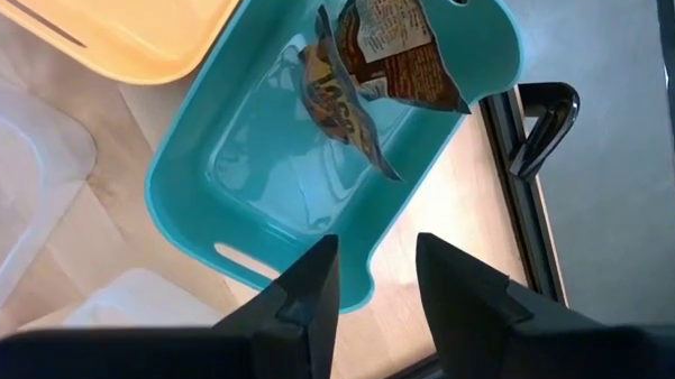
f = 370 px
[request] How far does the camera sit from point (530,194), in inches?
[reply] ~12.1 inches
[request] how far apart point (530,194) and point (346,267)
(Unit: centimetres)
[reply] ~17.6 centimetres
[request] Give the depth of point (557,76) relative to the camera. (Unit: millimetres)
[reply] ~1258 millimetres
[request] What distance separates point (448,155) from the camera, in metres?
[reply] ~0.298 metres
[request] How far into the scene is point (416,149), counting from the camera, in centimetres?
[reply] ~25.9 centimetres
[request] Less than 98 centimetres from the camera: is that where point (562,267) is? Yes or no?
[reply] no
